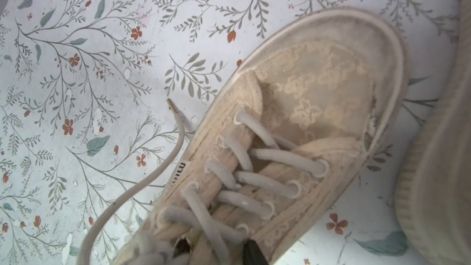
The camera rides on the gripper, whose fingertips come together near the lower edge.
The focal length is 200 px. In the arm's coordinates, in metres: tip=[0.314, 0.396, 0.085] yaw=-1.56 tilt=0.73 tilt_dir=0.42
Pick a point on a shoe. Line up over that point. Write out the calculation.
Shoe: at (451, 191)
Spot straight below the gripper: (218, 252)
Gap right in the image ~ 0.104 m
Gap up in the image ~ 0.028 m
Image right, in the arm's axes = (cos(yaw), sin(yaw)) = (cos(-1.56), sin(-1.56)) = (0.011, -1.000)
Image up, in the arm's axes = (-sin(yaw), cos(yaw)) = (1.000, 0.011)
Move = gap right * image right + gap up * image up = 0.104 * (0.011, -1.000) + 0.028 * (1.000, 0.011) = (0.029, -0.104) m
Target = tip + move = (0.314, 0.396) + (0.029, -0.104) = (0.343, 0.292) m
Length of the move = sqrt(0.029**2 + (-0.104)**2) = 0.108 m
Lined up before moving (within 0.02 m)? 0.108 >= 0.02, so no
